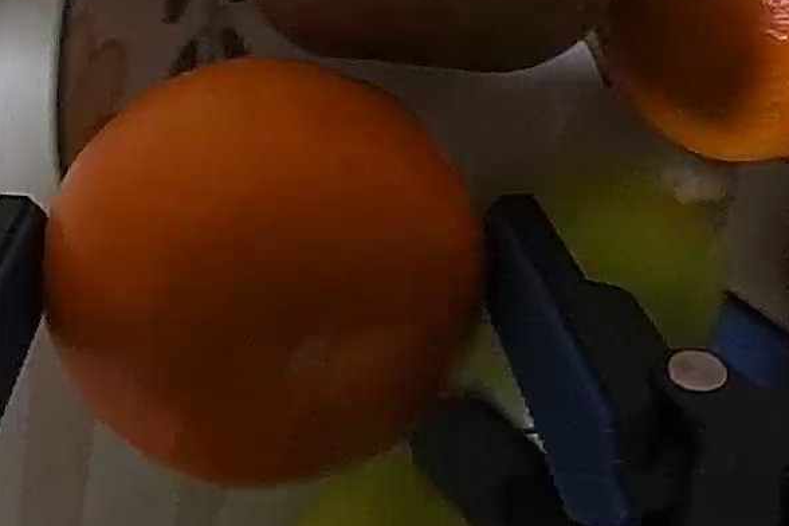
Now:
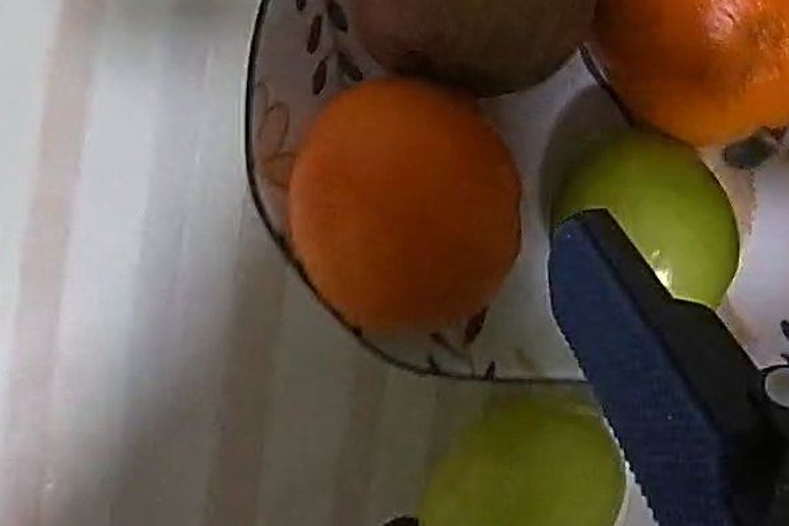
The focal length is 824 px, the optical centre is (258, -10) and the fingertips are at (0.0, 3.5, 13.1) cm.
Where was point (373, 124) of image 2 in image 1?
[250, 123]
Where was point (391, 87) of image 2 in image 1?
[282, 72]
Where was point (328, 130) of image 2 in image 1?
[179, 116]
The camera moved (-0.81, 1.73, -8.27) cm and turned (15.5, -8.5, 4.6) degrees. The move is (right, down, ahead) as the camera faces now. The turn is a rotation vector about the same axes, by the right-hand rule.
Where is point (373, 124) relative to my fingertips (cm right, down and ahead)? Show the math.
In image 1: (250, 123)
Lens distortion: small
Corrected for the turn = (250, 123) rotated by (-15.5, 8.5, -4.6) degrees = (400, 367)
Disparity in y = 367 - 124 = 243 px
Pixels from centre = 367 - (-10) = 377 px
Depth = (focal length * move down - pixels from centre * move ahead) / disparity = (824 * 1.73 - 377 * (-8.27)) / 243 = (1425.52 - (-3117.79)) / 243 = 4543.31 / 243 = 18.7 cm
Right of the camera = (x - centre x) * depth / focal length = (373 - 258) * 18.7 / 824 = 2.6 cm
Down from the camera = (y - centre y) * depth / focal length = (124 - (-10)) * 18.7 / 824 = 3.0 cm
From the fingertips = (right, down, depth) - fingertips = (2.6, 3.0, 18.7) - (0.0, 3.5, 13.1) = (2.6, -0.5, 5.6) cm
Would the fingertips close on that exact spot? no
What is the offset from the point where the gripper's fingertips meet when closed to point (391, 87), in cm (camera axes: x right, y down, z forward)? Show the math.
In image 1: (282, 72)
Lens distortion: small
Corrected for the turn = (282, 72) rotated by (-15.5, 8.5, -4.6) degrees = (429, 305)
Disparity in y = 305 - 87 = 218 px
Pixels from centre = 305 - (-10) = 315 px
Depth = (focal length * move down - pixels from centre * move ahead) / disparity = (824 * 1.73 - 315 * (-8.27)) / 218 = (1425.52 - (-2605.05)) / 218 = 4030.57 / 218 = 18.5 cm
Right of the camera = (x - centre x) * depth / focal length = (391 - 258) * 18.5 / 824 = 3.0 cm
Down from the camera = (y - centre y) * depth / focal length = (87 - (-10)) * 18.5 / 824 = 2.2 cm
From the fingertips = (right, down, depth) - fingertips = (3.0, 2.2, 18.5) - (0.0, 3.5, 13.1) = (3.0, -1.3, 5.4) cm
Would the fingertips close on that exact spot? no
